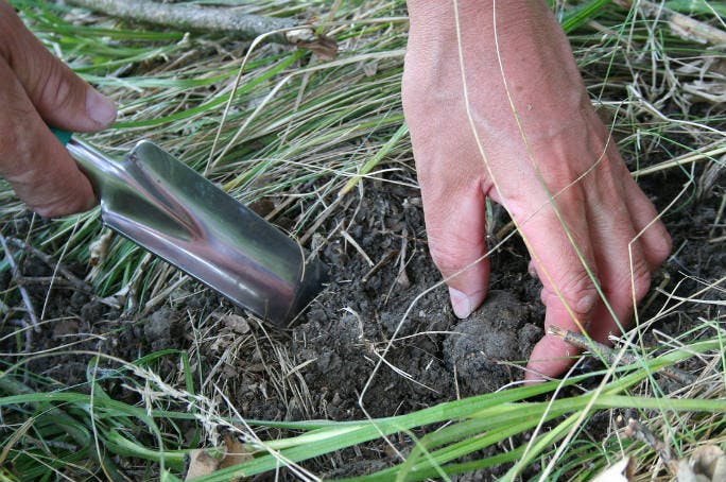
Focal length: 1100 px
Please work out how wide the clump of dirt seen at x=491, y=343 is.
5.2 cm

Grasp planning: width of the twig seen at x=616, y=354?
0.6 cm

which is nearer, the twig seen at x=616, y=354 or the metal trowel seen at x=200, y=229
the twig

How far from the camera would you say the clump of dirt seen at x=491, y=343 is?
56.4 cm

